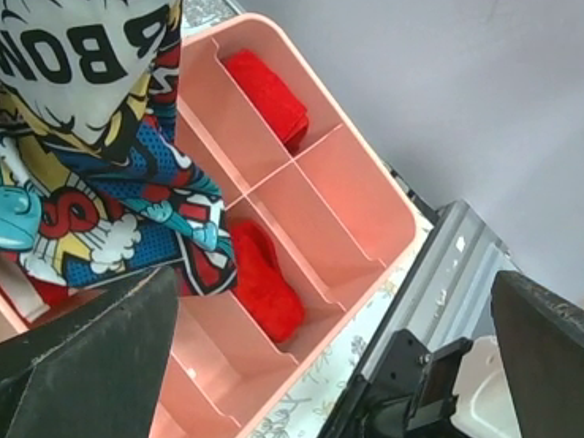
From the viewpoint of this shot, is the point at column 568, row 369 under 10 in away? Reply YES or NO.
YES
Locate a pink compartment tray with one point.
column 322, row 188
Checking: how far is the point at column 285, row 305 from my camera right now? [inches]
approximately 17.7 in
